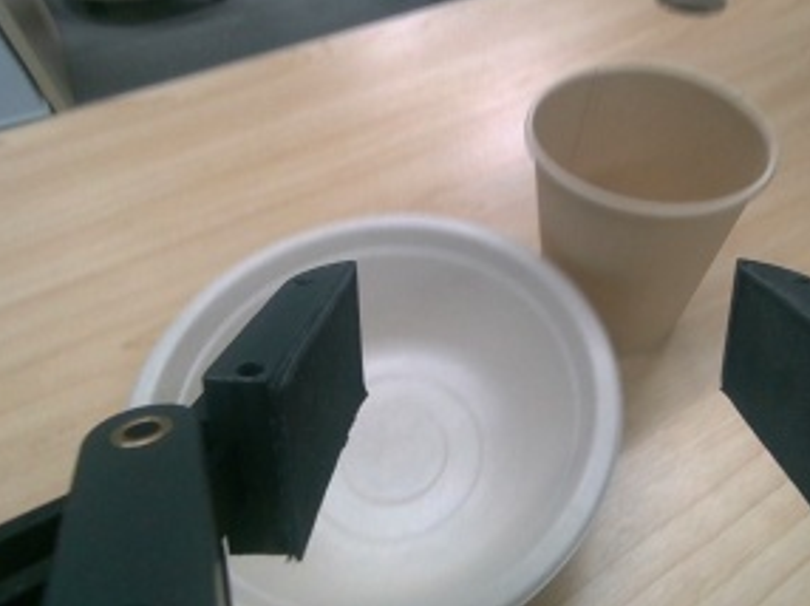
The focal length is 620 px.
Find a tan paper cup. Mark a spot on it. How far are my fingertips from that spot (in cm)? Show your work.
Where the fingertips would meet: pixel (534, 309), depth: about 11.4 cm
Tan paper cup: pixel (655, 154), depth: about 22.5 cm
Forward = object depth - fingertip depth = 22.5 - 11.4 = 11.1 cm
Right of the fingertips: about 5.4 cm
Down from the fingertips: about -5.0 cm
Total distance = sqrt(forward^2 + right^2 + down^2) = sqrt(11.1^2 + 5.4^2 + (-5.0)^2) = 13.3 cm
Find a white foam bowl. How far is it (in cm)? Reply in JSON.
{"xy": [463, 499], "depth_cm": 19.0}
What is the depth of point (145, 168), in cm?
30.4
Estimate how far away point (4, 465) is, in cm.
20.1
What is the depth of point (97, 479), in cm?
5.9
